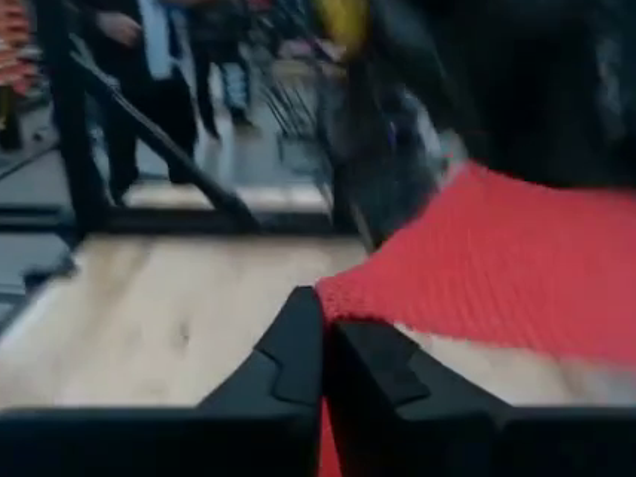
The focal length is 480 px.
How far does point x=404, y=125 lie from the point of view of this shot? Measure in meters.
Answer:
0.195 meters
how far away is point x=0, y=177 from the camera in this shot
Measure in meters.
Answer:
3.148 meters
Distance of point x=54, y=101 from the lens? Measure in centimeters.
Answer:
56.0 centimeters
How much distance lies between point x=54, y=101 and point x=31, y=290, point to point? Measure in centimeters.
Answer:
23.4 centimeters
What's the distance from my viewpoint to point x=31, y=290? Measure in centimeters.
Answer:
52.0 centimeters
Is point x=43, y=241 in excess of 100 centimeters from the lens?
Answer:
no
